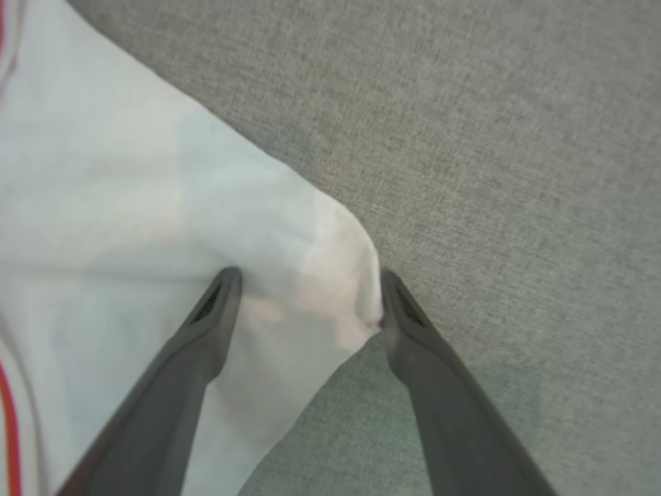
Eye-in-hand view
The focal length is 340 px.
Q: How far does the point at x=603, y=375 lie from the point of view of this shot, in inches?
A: About 4.7 inches
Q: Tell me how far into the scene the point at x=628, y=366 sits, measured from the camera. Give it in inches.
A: About 4.7 inches
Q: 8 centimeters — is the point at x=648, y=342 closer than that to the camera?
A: No
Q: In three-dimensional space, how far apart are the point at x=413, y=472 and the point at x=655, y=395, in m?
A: About 0.086 meters
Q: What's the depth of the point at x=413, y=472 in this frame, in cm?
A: About 11.3 centimeters
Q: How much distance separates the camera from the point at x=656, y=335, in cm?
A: About 11.7 centimeters
